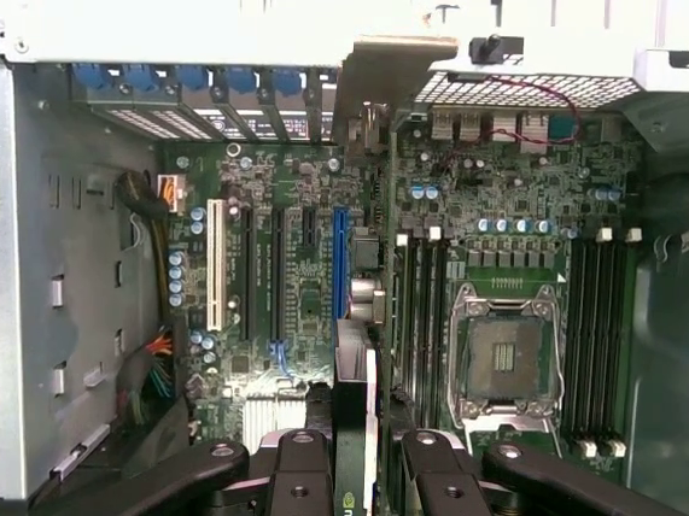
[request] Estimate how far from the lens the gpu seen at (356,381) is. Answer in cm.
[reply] 12.5 centimeters, roughly.
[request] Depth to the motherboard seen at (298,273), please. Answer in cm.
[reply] The camera is 32.0 centimeters from the motherboard seen at (298,273).
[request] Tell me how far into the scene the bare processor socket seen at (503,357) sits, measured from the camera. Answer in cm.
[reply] That's 33.1 centimeters.
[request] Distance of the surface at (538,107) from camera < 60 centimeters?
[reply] yes
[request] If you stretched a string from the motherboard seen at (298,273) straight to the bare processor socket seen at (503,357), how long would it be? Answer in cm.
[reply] Close to 15.3 centimeters.
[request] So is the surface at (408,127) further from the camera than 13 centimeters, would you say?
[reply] yes
